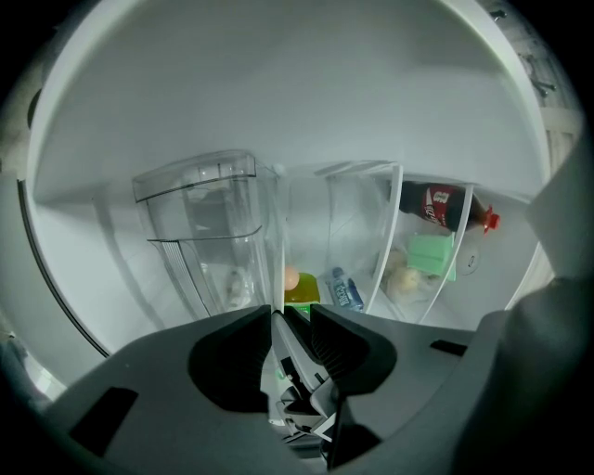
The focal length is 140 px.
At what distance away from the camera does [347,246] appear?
48.3cm

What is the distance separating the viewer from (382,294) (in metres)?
0.438

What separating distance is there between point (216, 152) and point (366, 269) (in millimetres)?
594

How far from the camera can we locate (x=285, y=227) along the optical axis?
0.446 m

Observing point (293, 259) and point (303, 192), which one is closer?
point (303, 192)

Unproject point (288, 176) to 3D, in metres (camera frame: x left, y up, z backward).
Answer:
(0.018, 0.176, -0.382)

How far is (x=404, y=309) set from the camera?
1.186 ft

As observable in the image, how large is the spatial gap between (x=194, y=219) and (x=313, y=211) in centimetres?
35.8

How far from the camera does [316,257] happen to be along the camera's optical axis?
0.495m

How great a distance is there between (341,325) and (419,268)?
1.265ft

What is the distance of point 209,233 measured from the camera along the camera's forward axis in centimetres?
12.0

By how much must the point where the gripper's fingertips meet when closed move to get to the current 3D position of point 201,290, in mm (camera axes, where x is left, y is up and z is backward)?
(123, -13, -41)

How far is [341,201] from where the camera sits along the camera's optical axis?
422mm

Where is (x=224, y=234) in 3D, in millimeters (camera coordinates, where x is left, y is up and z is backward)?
(66, 4, -123)

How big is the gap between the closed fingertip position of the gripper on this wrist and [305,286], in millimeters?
292

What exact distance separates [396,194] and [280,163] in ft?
0.511

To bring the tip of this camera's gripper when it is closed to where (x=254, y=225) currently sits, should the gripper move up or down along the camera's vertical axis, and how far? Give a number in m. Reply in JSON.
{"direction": "up", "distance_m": 0.065}

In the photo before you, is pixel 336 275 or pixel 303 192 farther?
pixel 336 275

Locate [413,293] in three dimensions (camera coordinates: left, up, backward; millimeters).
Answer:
(-374, -175, -346)

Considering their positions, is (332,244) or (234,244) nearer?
(234,244)

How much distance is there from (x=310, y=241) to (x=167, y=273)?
39.7 centimetres

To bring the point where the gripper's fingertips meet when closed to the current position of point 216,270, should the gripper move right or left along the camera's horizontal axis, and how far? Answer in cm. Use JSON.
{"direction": "left", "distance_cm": 9.7}

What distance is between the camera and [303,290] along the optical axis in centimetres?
36.9

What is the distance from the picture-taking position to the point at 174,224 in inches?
4.42

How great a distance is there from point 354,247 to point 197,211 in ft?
1.595

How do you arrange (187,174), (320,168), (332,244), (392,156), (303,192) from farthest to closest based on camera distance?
1. (332,244)
2. (303,192)
3. (320,168)
4. (392,156)
5. (187,174)

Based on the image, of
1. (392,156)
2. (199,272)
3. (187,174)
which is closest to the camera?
(187,174)
